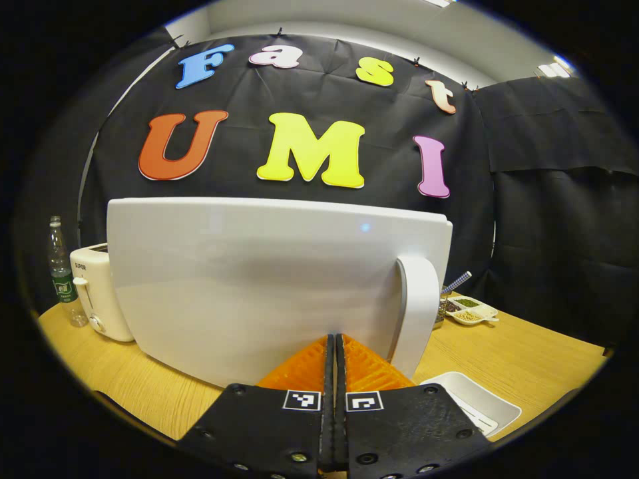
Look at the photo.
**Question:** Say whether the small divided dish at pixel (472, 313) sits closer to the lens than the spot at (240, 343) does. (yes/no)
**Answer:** no

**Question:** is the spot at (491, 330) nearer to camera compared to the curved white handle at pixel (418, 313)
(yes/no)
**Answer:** no

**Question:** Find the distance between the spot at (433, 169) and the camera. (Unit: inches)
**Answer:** It's about 26.7 inches away.

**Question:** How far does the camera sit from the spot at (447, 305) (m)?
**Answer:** Maybe 0.440 meters.

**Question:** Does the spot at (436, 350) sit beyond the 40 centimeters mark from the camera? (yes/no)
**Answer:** no

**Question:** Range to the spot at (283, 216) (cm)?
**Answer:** Roughly 13.1 centimeters from the viewpoint.

